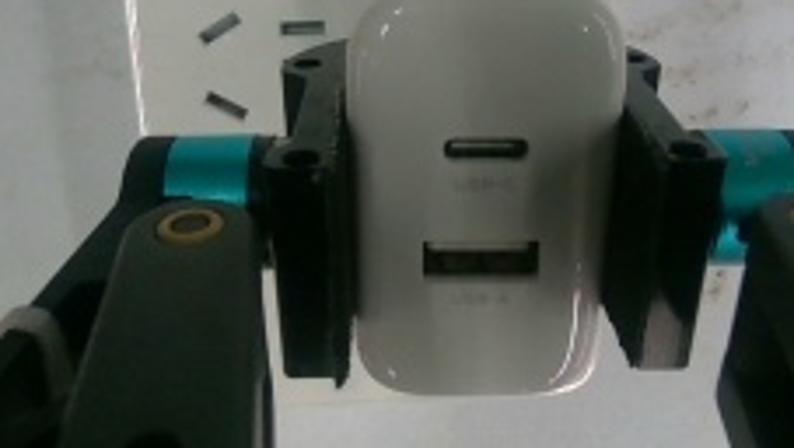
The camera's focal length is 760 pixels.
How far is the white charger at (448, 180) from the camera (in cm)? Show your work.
Physical span ≈ 3.0 cm
Endpoints: (358, 180), (610, 180)
Span in pixels = 610 - 358 = 252 px
Depth = focal length * physical span / span in pixels = 760 * 3.0 / 252 = 9.0 cm
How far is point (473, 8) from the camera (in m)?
0.086
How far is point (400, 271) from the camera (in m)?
0.095
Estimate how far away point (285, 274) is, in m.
0.082
